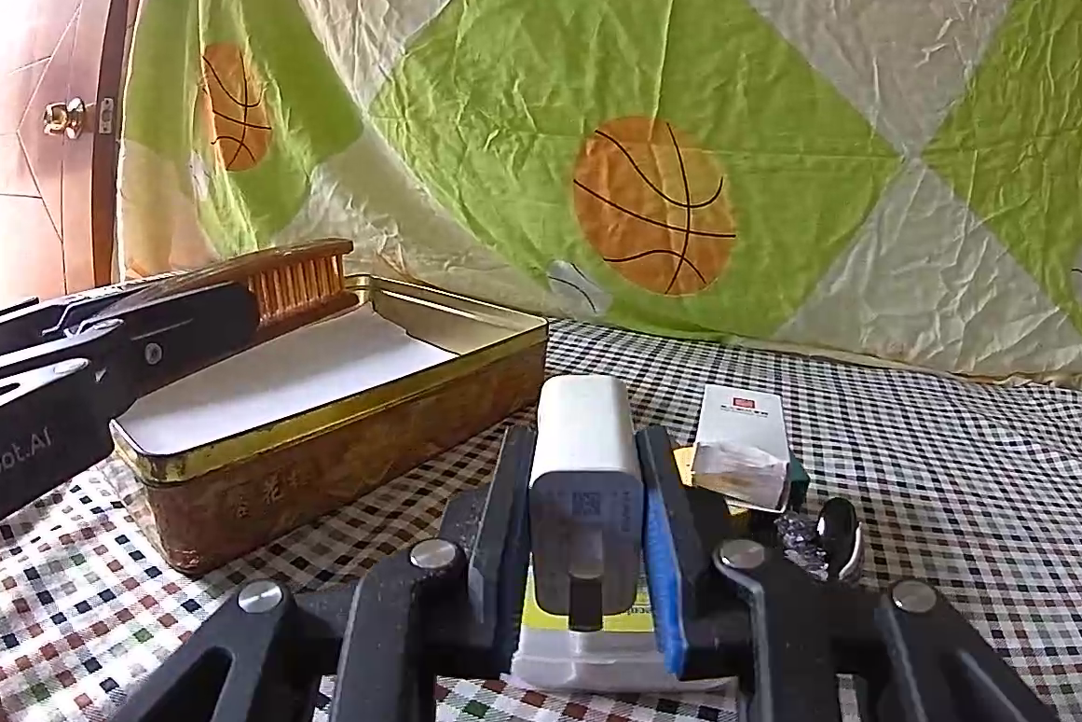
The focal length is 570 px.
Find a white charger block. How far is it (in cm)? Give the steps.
Pixel: (586, 497)
Edges: (529, 497), (643, 497)
Size in pixels = 643 - 529 = 114 px
Physical size ~ 2.0 cm
Distance = focal length * physical size / size in pixels = 570 * 2.0 / 114 = 10.0 cm
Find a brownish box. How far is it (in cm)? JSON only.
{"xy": [213, 501], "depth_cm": 17.3}
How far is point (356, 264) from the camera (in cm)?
61.3
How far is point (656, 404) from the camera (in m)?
0.402
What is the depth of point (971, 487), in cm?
29.0
